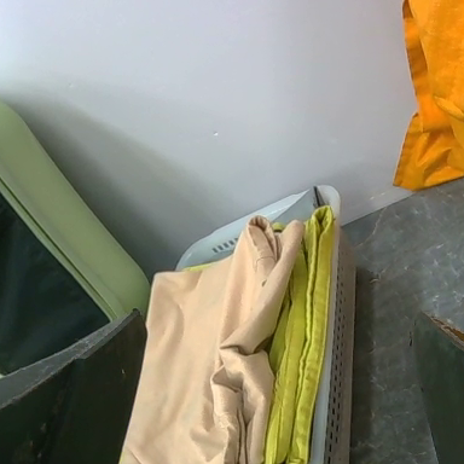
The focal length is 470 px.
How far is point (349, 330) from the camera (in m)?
0.502
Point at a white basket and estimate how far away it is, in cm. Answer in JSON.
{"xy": [325, 451], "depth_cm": 35.6}
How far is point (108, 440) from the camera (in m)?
0.117
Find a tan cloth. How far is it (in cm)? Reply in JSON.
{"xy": [202, 409], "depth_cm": 41.4}
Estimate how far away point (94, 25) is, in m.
0.496
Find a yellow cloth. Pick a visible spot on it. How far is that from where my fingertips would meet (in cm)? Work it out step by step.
Where the fingertips would meet: pixel (277, 325), depth ≈ 14.9 cm
Yellow cloth: pixel (299, 348), depth ≈ 39.8 cm
Forward = object depth - fingertip depth = 39.8 - 14.9 = 24.9 cm
Right of the fingertips ≈ 1.5 cm
Down from the fingertips ≈ 5.4 cm
Straight-line distance = √(forward² + right² + down²) = √(24.9² + 1.5² + 5.4²) = 25.5 cm
